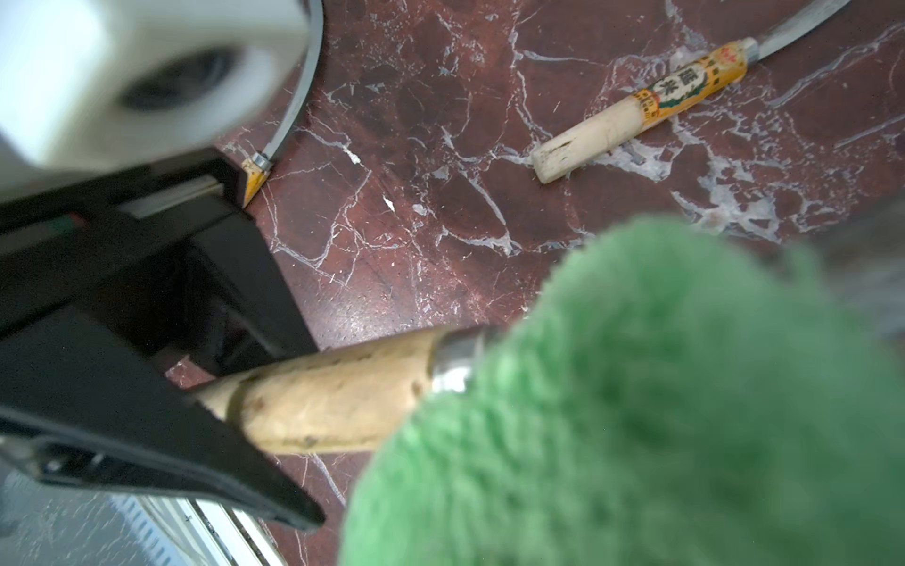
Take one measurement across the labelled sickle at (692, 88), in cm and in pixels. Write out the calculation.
Physical size: about 2.3 cm
Edge pixels: (681, 66), (700, 101)
Size in pixels = sqrt((700 - 681)^2 + (101 - 66)^2) = 40 px
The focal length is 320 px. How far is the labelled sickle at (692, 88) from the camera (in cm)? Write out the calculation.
Distance from the camera = focal length * physical size / size in pixels = 320 * 2.3 / 40 = 18.4 cm
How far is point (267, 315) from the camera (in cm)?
9.7
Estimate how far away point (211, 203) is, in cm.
9.9
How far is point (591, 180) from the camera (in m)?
0.225
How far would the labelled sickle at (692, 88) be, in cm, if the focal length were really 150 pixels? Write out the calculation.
Distance from the camera = focal length * physical size / size in pixels = 150 * 2.3 / 40 = 8.6 cm
